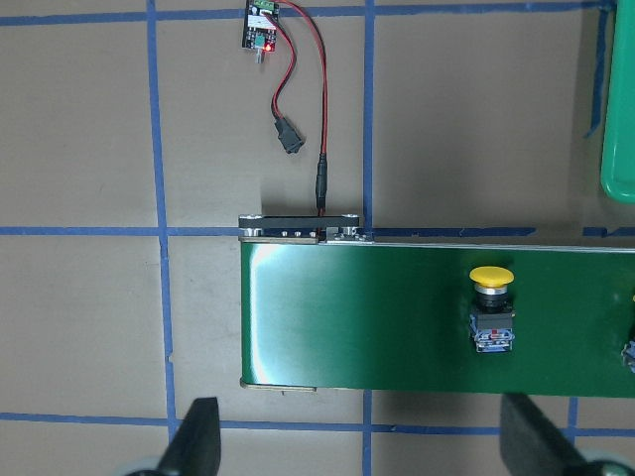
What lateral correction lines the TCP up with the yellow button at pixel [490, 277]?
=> Right: 5.8 inches
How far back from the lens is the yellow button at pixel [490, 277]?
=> 17.2 inches
